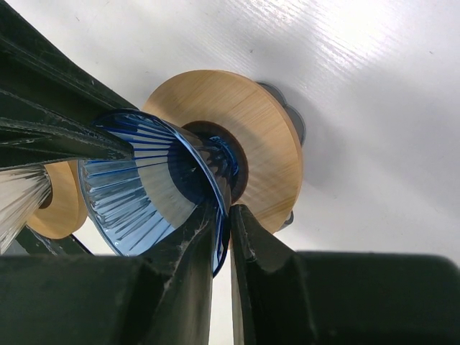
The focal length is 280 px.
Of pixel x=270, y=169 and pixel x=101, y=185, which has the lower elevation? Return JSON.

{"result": "pixel x=270, y=169"}

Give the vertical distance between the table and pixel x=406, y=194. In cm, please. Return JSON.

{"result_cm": 0.0}

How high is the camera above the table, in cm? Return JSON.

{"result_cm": 24.5}

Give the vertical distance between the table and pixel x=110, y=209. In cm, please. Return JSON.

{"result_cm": 13.7}

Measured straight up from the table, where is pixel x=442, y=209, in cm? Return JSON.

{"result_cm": 0.0}

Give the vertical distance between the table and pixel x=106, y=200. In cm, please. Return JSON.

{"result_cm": 13.7}

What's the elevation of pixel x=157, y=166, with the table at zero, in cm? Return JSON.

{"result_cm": 10.7}

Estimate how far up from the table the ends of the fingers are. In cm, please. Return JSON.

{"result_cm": 12.5}

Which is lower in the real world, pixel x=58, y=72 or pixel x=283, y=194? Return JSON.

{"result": "pixel x=283, y=194"}

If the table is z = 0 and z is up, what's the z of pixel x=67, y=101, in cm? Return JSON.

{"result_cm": 16.0}

